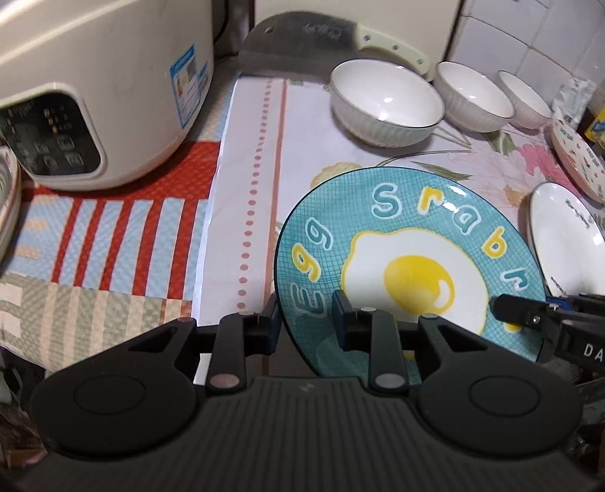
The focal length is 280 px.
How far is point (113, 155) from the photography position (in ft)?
0.59

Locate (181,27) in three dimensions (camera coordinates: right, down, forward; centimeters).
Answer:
(-9.5, -16.1, 16.0)

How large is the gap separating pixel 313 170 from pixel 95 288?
0.731 ft

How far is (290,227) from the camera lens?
17.2cm

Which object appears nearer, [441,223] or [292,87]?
[441,223]

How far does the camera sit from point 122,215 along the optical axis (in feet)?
0.72

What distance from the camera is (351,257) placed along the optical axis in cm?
18.7

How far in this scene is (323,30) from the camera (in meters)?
0.28

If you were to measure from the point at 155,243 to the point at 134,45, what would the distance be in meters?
0.16

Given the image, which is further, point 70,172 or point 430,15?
point 430,15

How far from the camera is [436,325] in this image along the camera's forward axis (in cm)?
8.5

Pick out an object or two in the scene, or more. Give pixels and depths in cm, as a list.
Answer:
- cream rice cooker (95, 95): 13.1 cm
- teal plate (408, 265): 19.1 cm

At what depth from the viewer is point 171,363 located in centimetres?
6.3

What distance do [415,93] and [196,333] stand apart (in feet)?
1.01

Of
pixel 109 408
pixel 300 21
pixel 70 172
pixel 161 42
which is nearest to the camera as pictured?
pixel 109 408

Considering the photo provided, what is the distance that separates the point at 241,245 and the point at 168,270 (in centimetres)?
6.3

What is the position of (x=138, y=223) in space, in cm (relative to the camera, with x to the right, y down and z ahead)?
(-14.6, -1.0, 21.8)

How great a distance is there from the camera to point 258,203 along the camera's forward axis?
23.5 centimetres
